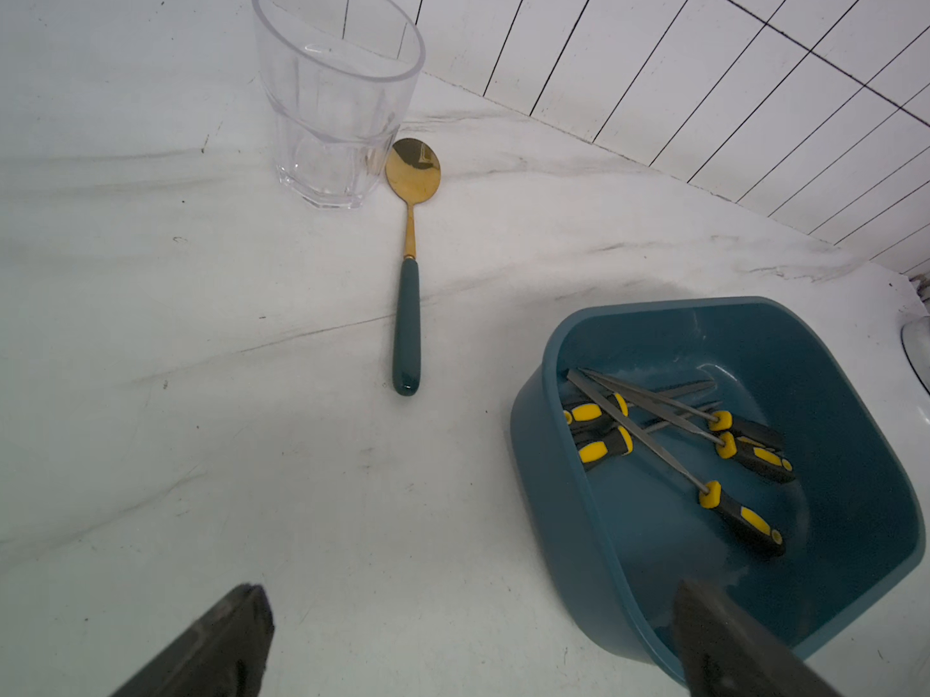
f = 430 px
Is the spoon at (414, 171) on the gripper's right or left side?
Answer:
left
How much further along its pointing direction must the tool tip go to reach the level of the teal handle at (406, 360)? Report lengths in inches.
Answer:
approx. 5.7 inches
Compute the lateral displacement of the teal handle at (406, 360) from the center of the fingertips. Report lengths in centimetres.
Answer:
left by 2.8 centimetres
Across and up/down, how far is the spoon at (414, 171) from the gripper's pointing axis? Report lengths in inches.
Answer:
left by 1.2 inches / up by 2.4 inches
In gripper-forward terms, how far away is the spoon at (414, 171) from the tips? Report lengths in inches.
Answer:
approx. 10.0 inches
